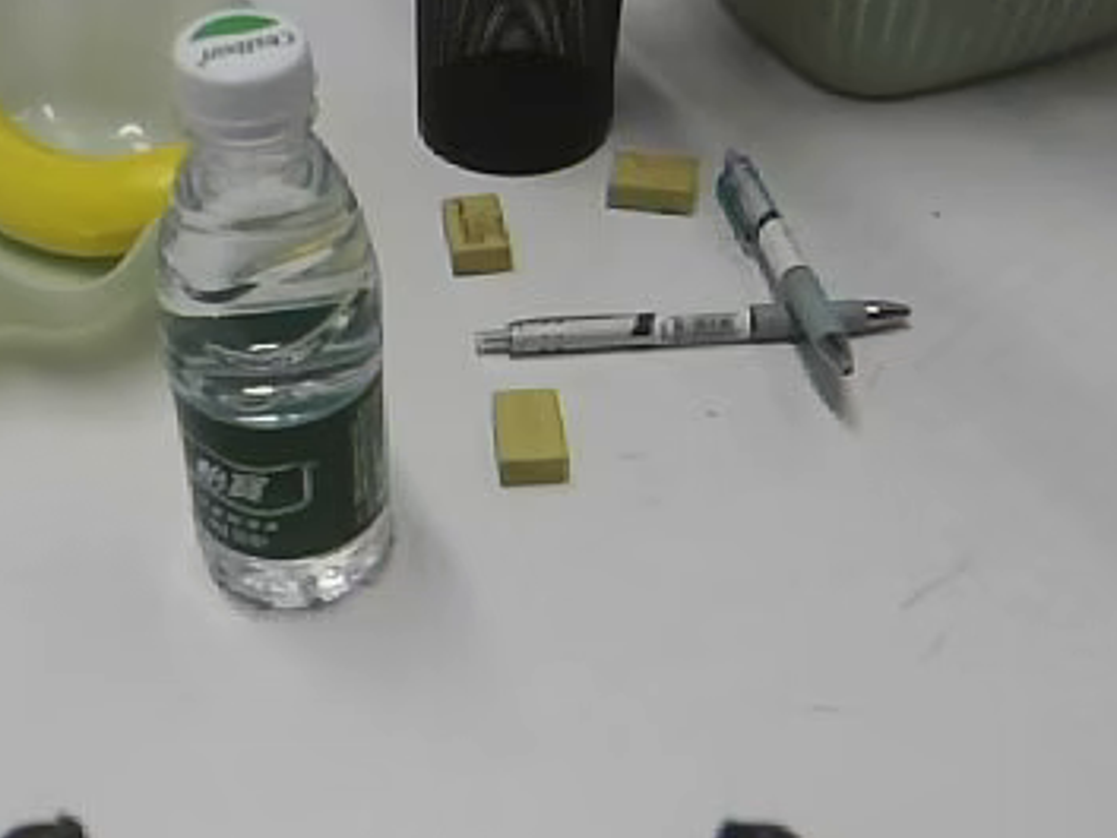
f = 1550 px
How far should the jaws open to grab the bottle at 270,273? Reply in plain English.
I'd put it at 5.3 cm.
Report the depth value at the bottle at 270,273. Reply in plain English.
Looks like 36.6 cm.
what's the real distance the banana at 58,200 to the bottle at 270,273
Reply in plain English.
20.9 cm or so.
